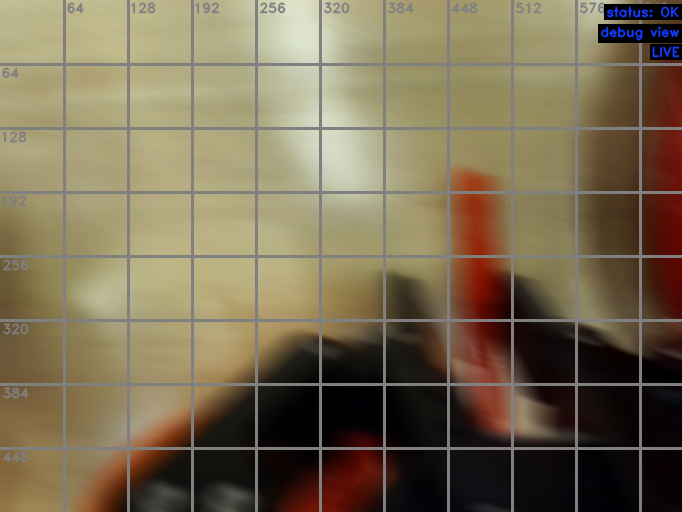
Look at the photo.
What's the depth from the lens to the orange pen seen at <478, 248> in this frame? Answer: 156 mm.
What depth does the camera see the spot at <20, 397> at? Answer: 196 mm.
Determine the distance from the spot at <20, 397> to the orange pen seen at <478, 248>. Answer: 172 mm.
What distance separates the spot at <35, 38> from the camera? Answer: 158 mm.
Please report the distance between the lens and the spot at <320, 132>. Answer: 156 mm.
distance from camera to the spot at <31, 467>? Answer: 205 mm.
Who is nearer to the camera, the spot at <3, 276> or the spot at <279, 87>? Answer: The spot at <279, 87>.
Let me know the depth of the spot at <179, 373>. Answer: 185 mm.
